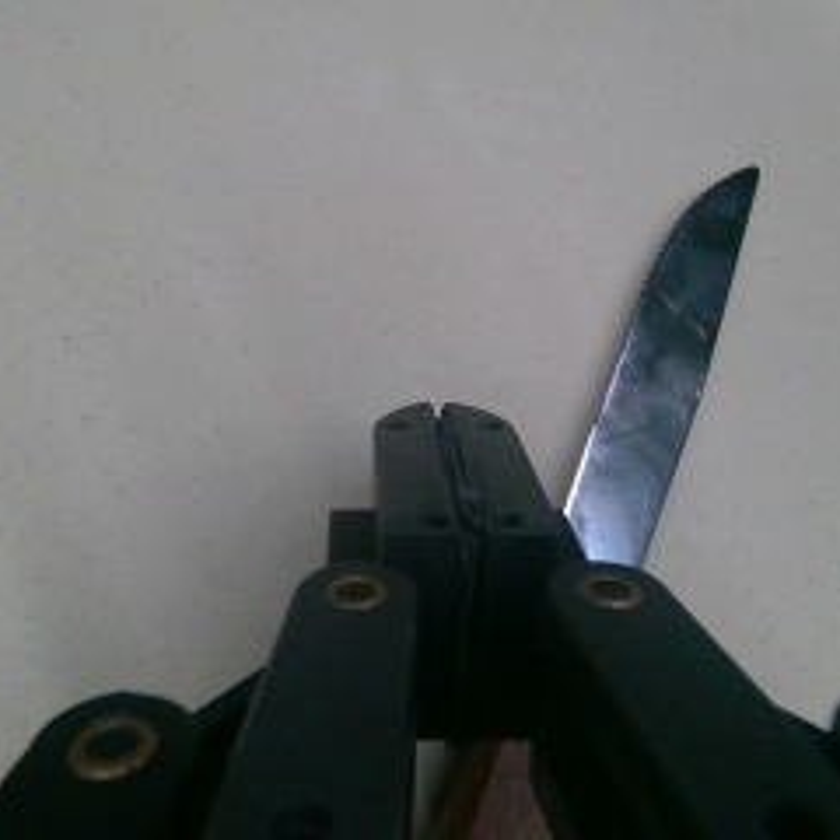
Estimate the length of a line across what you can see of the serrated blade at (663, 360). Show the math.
Real span ≈ 1.6 cm
Edge pixels: (623, 346), (706, 375)
Apparent span = √((706 - 623)² + (375 - 346)²) = 88 px
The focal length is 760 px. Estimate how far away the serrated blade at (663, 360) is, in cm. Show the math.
Distance = focal length × real span / apparent span = 760 × 1.6 / 88 = 13.8 cm
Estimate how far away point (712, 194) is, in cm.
15.1
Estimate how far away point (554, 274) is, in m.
0.14
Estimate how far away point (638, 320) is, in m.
0.14
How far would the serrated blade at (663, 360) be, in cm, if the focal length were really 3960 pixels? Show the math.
Distance = focal length × real span / apparent span = 3960 × 1.6 / 88 = 72.0 cm
